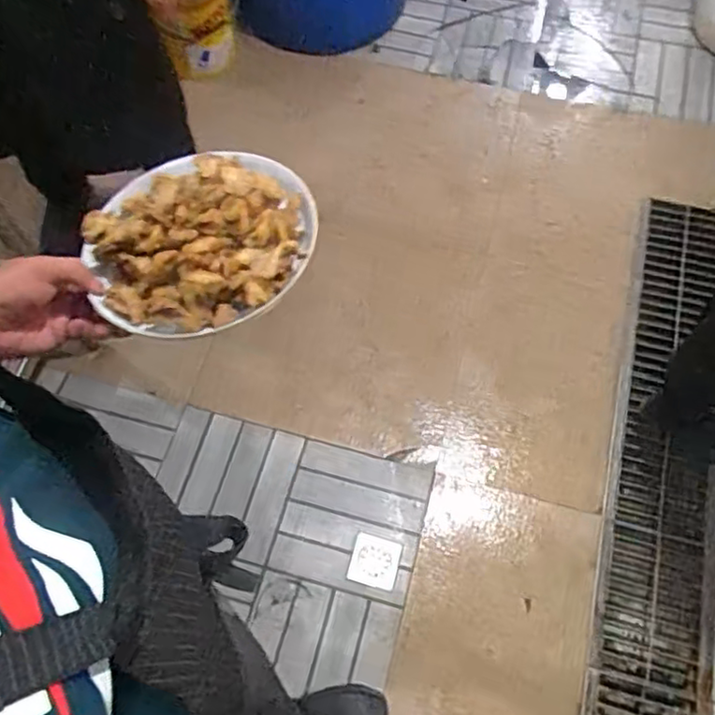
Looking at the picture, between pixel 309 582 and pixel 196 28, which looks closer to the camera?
pixel 309 582

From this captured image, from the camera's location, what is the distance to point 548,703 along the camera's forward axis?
129.0 cm

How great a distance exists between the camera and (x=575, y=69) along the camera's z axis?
203.7 cm

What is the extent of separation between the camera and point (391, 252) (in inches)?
65.42

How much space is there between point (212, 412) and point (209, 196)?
95.4cm

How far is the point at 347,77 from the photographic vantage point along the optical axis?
6.615ft

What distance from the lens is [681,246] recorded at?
5.615 feet

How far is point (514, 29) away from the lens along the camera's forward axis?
2082mm

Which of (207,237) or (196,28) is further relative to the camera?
(196,28)

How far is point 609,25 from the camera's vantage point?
2.073 m

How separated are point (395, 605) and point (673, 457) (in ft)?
2.337

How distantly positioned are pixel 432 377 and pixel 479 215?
54.3cm

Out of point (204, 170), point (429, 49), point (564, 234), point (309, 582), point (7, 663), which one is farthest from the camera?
point (429, 49)

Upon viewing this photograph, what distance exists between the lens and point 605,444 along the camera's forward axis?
1.525 metres

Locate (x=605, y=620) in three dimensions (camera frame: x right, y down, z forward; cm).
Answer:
(51.5, 54.6, 137.9)

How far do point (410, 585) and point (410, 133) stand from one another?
1257mm

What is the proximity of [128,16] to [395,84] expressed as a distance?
0.990 metres

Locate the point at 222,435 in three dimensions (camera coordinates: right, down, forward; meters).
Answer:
(-0.305, 0.176, 1.502)

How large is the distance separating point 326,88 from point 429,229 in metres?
0.681

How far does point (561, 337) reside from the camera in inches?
64.47

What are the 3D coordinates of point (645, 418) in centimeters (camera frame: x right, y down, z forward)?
(66.9, 14.3, 154.8)

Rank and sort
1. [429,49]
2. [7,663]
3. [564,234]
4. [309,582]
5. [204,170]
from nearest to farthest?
1. [7,663]
2. [204,170]
3. [309,582]
4. [564,234]
5. [429,49]

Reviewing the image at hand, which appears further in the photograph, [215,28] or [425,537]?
[215,28]
